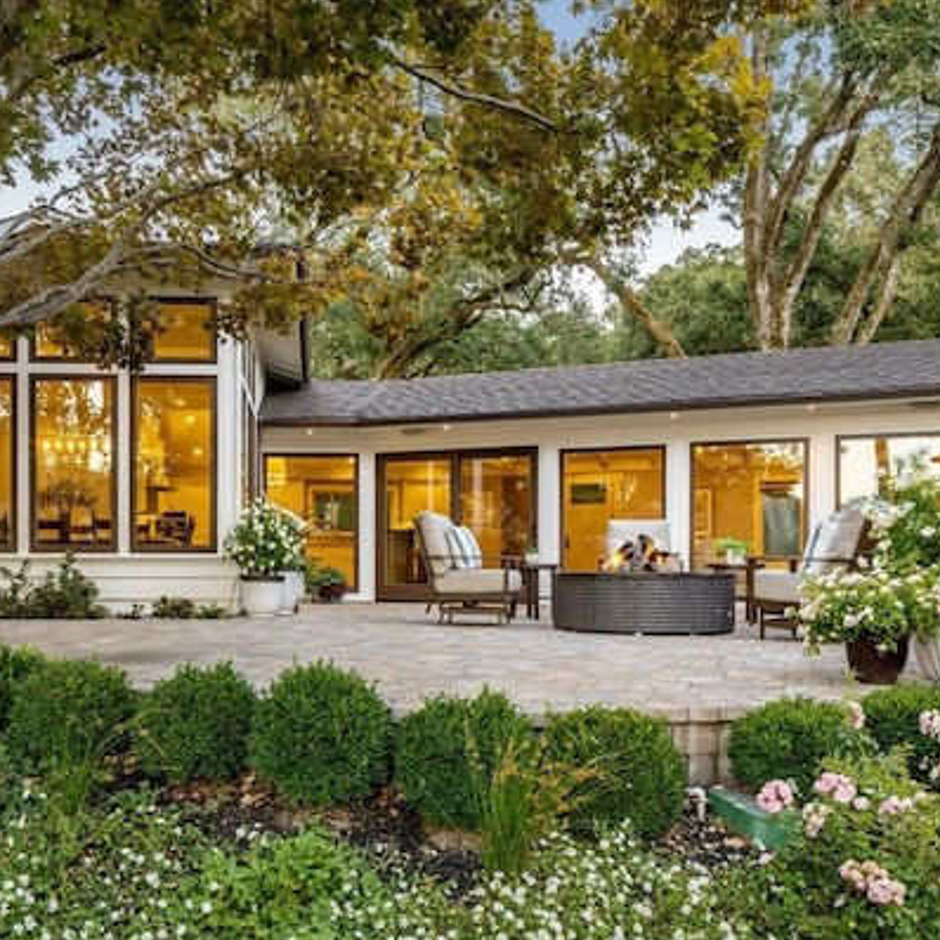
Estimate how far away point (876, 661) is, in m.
5.262
